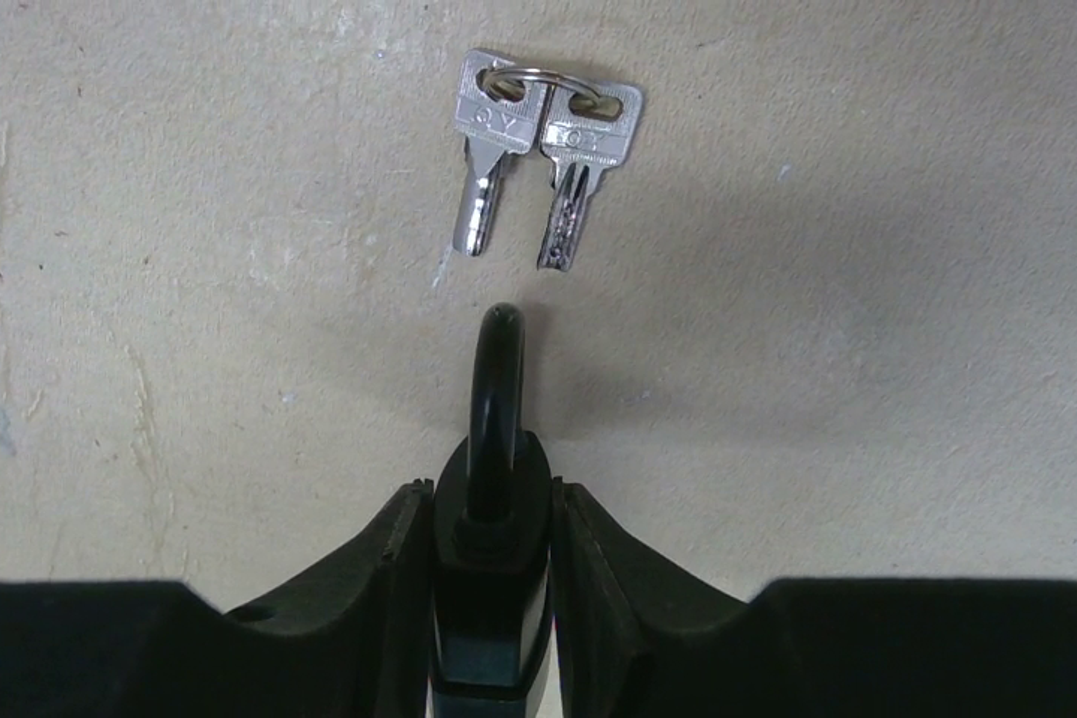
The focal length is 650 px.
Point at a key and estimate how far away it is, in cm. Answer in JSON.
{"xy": [587, 142], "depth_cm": 12.8}
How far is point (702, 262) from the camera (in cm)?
13.9
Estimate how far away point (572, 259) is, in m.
0.143
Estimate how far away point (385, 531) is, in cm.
10.3
